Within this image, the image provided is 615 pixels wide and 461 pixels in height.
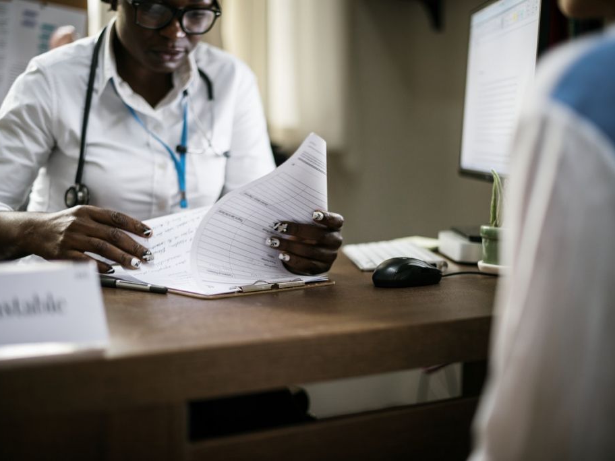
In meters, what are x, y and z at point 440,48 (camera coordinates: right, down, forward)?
(0.43, -0.58, 1.86)

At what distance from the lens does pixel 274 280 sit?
83 cm

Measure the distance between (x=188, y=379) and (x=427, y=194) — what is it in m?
1.60

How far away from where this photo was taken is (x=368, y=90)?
2019 millimetres

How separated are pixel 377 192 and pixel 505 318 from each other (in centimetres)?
168

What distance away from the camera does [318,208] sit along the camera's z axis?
2.78ft

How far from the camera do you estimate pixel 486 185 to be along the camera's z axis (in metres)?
1.63

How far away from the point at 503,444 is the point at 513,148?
8.7 inches

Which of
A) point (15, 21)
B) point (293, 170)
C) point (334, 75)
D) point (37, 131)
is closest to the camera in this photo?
point (293, 170)

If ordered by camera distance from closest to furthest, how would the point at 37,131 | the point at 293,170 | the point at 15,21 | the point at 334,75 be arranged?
the point at 293,170 < the point at 37,131 < the point at 15,21 < the point at 334,75

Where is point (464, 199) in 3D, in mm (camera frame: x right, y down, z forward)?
(481, -94, 1777)

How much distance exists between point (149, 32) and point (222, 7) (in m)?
0.87

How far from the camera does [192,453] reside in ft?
1.88

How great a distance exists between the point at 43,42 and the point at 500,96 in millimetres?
1292

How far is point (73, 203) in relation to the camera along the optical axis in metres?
1.08

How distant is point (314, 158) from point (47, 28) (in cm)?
124

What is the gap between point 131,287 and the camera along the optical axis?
788 mm

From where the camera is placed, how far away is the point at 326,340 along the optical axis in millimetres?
590

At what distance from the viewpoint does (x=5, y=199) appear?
1.09m

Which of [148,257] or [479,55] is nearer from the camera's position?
[148,257]

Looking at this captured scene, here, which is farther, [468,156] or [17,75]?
[17,75]

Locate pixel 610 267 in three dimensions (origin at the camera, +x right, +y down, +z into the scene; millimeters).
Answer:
(211, 26, 405)

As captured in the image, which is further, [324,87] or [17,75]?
[324,87]
